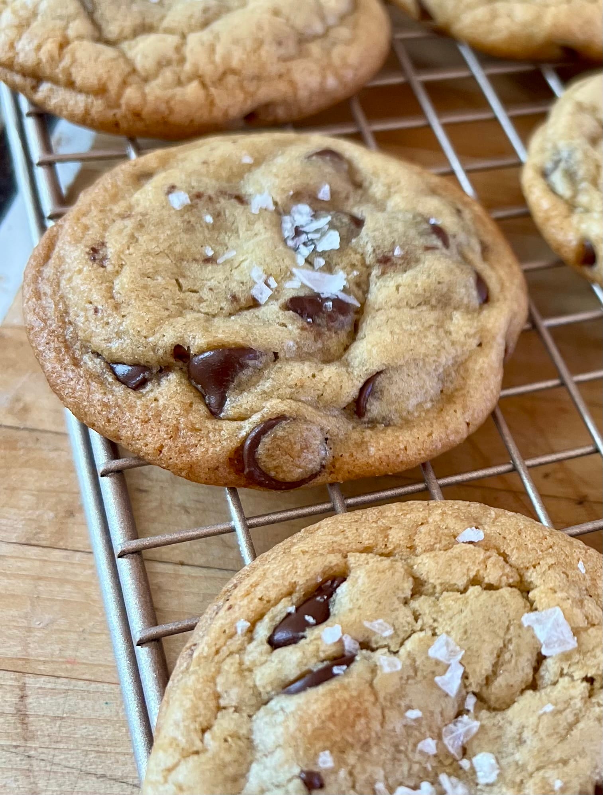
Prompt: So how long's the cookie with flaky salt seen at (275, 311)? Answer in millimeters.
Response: 87 millimeters

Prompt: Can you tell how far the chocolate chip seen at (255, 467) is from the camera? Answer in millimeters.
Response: 185 millimeters

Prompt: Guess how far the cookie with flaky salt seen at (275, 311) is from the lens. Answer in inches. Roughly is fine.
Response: 8 inches

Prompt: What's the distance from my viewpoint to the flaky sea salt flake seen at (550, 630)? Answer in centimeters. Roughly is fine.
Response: 17 centimeters

